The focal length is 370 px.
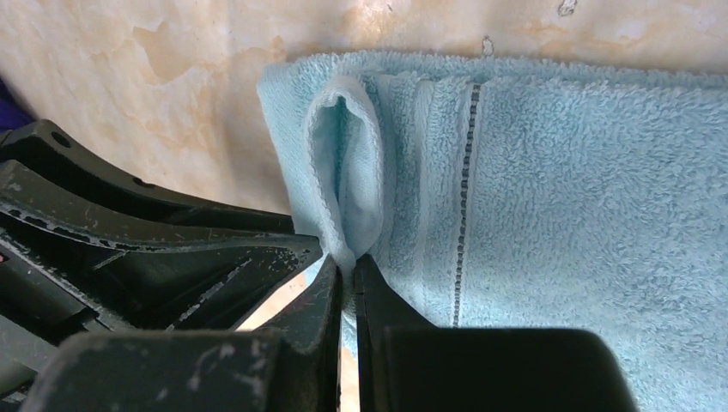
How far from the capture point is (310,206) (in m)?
0.175

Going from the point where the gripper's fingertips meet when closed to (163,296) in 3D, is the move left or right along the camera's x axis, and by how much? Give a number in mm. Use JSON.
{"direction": "left", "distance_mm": 76}

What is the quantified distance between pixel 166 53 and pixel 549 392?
22.1 cm

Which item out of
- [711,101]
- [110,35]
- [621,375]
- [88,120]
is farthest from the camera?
[88,120]

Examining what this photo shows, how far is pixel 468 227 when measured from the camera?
134 mm

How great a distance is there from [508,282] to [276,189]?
12.4 centimetres

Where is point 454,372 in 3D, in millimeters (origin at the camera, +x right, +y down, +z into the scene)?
(8, 14, 31)

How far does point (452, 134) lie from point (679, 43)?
62mm

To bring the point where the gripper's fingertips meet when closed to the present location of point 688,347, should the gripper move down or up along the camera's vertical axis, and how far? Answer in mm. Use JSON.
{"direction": "down", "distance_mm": 24}

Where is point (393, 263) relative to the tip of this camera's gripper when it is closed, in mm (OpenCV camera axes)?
(16, 2, 6)

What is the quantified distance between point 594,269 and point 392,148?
0.079 meters

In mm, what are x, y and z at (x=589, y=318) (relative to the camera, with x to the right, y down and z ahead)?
(79, 39, 130)

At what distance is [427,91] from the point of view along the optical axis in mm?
122

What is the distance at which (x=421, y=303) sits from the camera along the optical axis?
157mm

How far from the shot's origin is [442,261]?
0.145 meters

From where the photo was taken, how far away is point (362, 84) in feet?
0.426

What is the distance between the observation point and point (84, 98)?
0.249 m

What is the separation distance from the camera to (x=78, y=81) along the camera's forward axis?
242 mm

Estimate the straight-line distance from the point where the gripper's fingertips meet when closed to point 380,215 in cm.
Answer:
2.4

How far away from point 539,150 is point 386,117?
52 millimetres

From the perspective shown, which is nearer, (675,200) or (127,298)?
(675,200)

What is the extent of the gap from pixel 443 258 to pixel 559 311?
0.148 feet

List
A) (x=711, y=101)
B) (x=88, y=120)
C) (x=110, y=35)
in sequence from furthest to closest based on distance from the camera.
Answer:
(x=88, y=120) → (x=110, y=35) → (x=711, y=101)

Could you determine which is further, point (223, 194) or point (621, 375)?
point (223, 194)

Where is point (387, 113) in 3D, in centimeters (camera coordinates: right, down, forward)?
(0.8, -3.4, 13.1)

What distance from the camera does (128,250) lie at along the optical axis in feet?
0.412

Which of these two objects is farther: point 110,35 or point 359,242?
point 110,35
